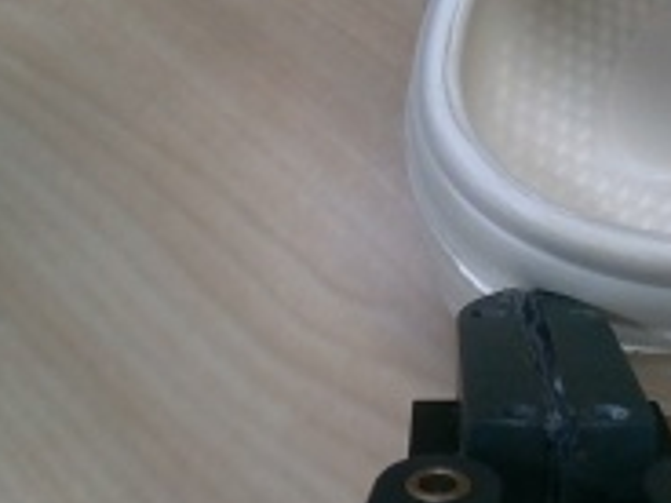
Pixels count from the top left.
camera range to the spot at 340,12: 21.5 cm
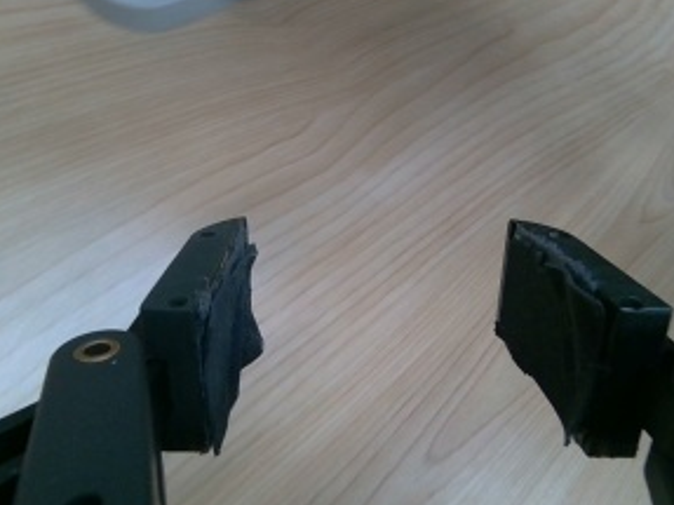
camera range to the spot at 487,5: 29.5 cm
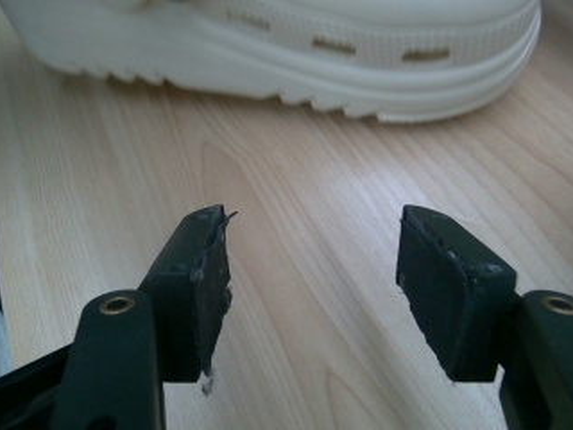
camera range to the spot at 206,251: 7.8 cm
